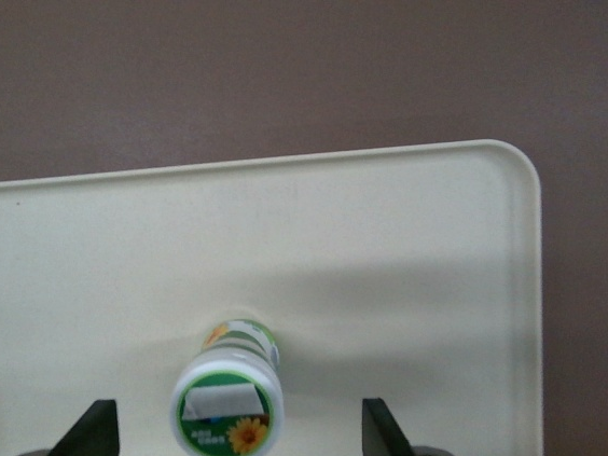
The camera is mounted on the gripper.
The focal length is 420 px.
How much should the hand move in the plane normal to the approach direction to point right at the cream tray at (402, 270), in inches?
To center the cream tray at (402, 270) on the tool axis, the gripper moves 3.8 in to the right and 1.2 in up.
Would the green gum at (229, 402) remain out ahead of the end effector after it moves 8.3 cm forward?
Nope.
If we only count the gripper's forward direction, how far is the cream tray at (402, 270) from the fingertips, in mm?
About 122 mm, forward only.
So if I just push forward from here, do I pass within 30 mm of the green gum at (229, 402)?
Yep.
